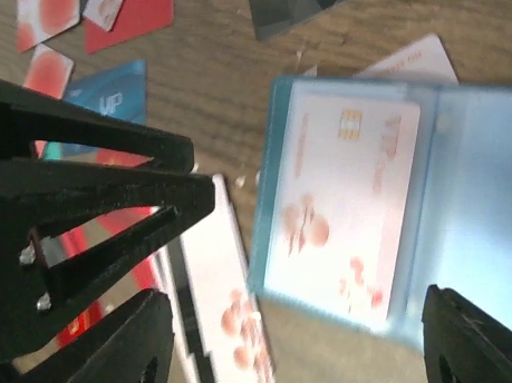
Pulling the white VIP card at column 348, row 149 to centre it in the picture: is the leading edge its right or left side?
left
Would the left arm have the shorter reach to the white VIP card at column 348, row 149, if arms stood at the photo's left and right edges?
no
